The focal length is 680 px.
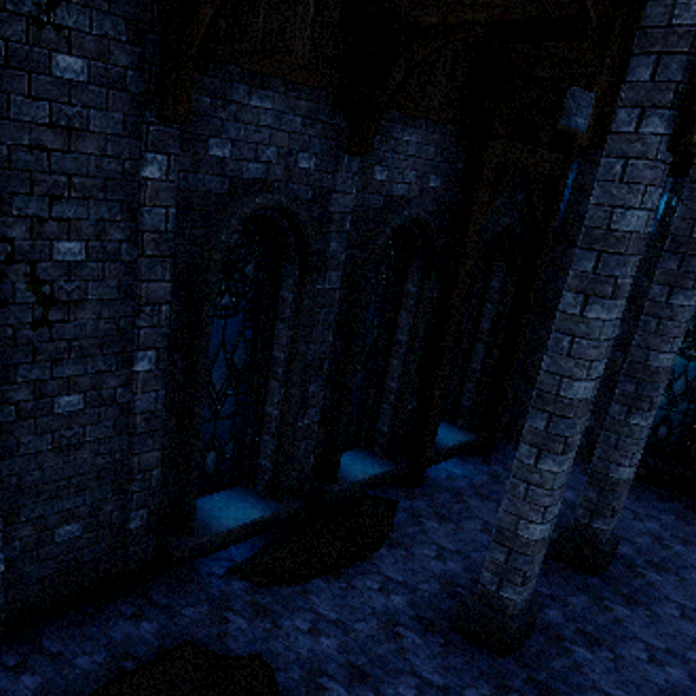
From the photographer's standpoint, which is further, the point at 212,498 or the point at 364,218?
the point at 364,218

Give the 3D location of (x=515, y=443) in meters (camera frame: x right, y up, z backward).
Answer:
(3.77, -2.32, -16.20)

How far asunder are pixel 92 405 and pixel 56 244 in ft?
5.48

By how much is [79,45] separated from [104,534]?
4.87 m

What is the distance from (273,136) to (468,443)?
25.9 ft

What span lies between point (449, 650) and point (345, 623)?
126cm

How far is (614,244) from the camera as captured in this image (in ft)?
23.4

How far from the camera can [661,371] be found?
9834 mm

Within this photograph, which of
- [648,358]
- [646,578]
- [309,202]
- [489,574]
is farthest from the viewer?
[646,578]

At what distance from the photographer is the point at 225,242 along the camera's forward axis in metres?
7.55

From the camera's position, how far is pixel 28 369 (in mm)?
6182

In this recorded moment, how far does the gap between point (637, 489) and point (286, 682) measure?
1006cm

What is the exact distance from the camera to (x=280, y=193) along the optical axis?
8473 millimetres

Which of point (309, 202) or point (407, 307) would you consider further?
point (407, 307)

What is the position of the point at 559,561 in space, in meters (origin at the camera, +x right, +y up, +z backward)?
(3.22, -3.35, -10.57)

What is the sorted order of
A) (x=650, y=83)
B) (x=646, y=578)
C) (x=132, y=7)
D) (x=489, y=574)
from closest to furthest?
(x=132, y=7), (x=650, y=83), (x=489, y=574), (x=646, y=578)

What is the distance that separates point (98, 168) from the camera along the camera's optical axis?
6.43m

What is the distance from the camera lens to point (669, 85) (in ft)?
22.4

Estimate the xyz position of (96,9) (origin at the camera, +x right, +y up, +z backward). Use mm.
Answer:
(-2183, 2811, -6144)

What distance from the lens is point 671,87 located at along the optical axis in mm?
6831

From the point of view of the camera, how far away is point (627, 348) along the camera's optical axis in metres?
15.0

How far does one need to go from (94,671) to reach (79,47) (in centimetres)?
585

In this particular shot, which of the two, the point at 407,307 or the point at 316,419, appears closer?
the point at 316,419
